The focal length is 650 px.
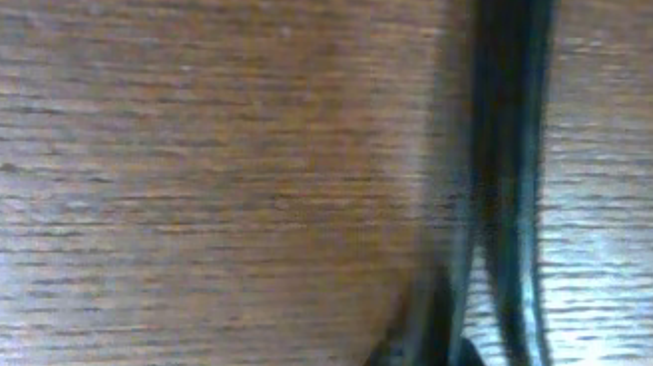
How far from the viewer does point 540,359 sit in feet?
0.334

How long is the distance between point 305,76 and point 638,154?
49mm

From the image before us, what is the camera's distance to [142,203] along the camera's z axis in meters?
0.088

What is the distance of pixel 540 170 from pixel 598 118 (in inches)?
0.43

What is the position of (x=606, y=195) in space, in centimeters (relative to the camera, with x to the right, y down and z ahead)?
(4.1, 0.2, 9.0)

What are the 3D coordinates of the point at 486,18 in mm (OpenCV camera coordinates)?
(20, -20, 78)

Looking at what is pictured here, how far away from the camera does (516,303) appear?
0.315 feet

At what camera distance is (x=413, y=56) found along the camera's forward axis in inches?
3.15

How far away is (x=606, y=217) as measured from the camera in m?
0.092

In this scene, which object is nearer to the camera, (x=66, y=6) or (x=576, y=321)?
(x=66, y=6)

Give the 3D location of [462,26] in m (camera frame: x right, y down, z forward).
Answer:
(0.017, -0.019, 0.078)

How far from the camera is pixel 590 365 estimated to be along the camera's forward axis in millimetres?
104

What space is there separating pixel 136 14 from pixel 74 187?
0.078 ft

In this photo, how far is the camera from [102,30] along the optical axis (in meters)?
0.079

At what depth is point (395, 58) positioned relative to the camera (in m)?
0.080

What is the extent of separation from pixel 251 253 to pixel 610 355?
0.200 ft

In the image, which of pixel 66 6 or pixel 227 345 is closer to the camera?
pixel 66 6

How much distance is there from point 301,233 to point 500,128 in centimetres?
3.1

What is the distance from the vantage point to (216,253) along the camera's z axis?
9.2cm

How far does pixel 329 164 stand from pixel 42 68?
0.116ft
